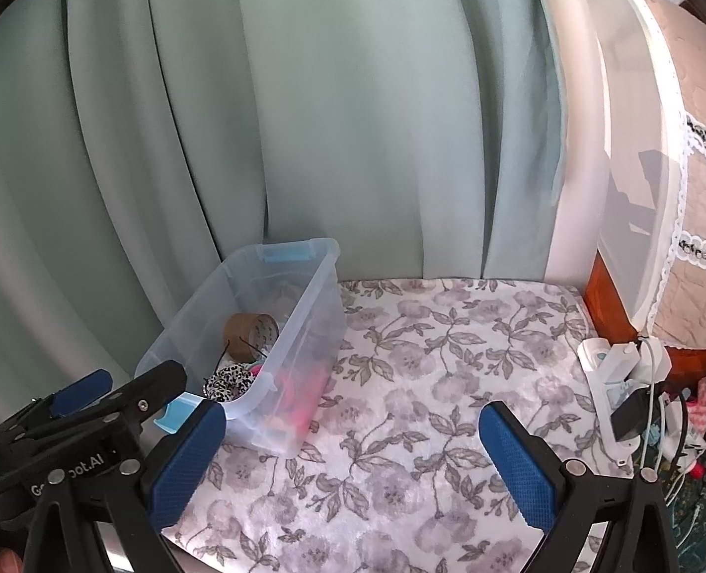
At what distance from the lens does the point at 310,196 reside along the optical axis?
47.8 centimetres

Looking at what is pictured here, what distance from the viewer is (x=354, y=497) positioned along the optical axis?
0.29 meters

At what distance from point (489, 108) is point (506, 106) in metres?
0.03

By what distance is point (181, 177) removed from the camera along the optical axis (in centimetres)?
41.6

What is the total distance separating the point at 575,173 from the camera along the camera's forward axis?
0.38 metres

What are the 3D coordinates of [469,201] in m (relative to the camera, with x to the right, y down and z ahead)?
(0.175, -0.130, 0.428)

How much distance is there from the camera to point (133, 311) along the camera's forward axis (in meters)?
0.41

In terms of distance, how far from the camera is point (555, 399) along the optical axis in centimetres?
32.4

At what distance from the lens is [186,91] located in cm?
35.5

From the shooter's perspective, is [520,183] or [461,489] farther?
[520,183]

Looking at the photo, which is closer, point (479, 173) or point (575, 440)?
point (575, 440)

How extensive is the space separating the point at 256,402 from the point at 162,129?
421 mm

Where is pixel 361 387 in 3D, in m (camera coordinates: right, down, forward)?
(0.012, 0.144, 0.424)

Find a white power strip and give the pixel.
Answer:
(617, 379)

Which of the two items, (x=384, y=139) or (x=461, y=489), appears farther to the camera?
(x=384, y=139)

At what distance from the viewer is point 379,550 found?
0.767 feet

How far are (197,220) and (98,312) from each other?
0.742ft

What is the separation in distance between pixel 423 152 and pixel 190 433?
422 mm
